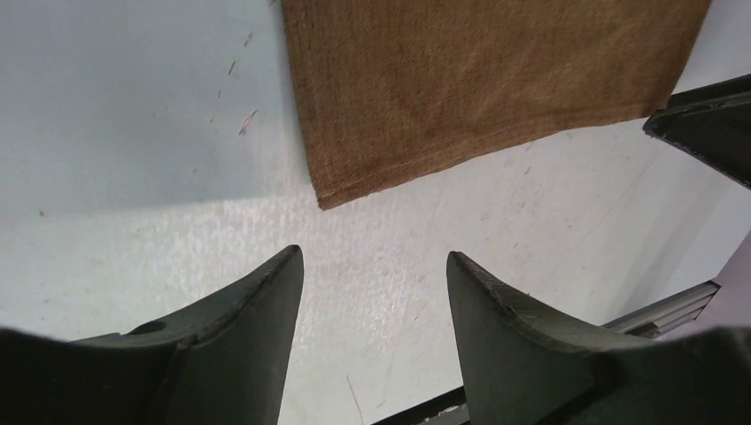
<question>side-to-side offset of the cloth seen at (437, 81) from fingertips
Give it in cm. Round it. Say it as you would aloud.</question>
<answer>right three centimetres</answer>
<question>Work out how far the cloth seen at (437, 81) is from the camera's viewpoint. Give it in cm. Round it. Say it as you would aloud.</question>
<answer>seventeen centimetres</answer>
